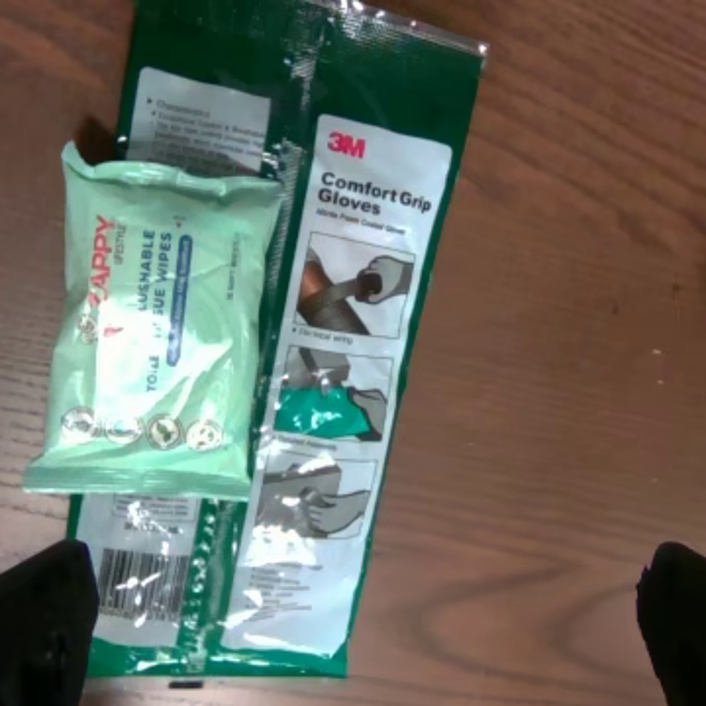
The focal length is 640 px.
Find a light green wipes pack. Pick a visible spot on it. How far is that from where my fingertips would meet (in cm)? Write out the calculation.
Where the fingertips would meet: pixel (359, 579), depth ~ 9.5 cm
Light green wipes pack: pixel (169, 228), depth ~ 22.5 cm
Ahead = object depth - fingertip depth = 22.5 - 9.5 = 13.0 cm
Right of the fingertips ~ -6.8 cm
Down from the fingertips ~ -7.8 cm
Distance = sqrt(ahead**2 + right**2 + down**2) = sqrt(13.0**2 + (-6.8)**2 + (-7.8)**2) = 16.6 cm
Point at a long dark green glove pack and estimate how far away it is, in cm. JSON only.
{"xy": [308, 95], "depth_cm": 25.0}
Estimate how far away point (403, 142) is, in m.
0.26
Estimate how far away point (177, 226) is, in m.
0.23
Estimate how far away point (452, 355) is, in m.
0.31
